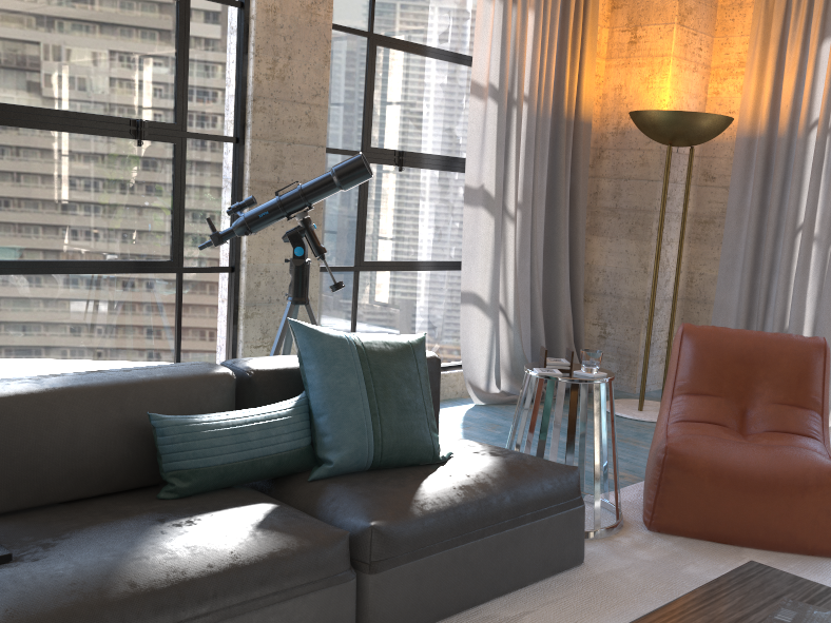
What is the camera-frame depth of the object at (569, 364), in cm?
365.2
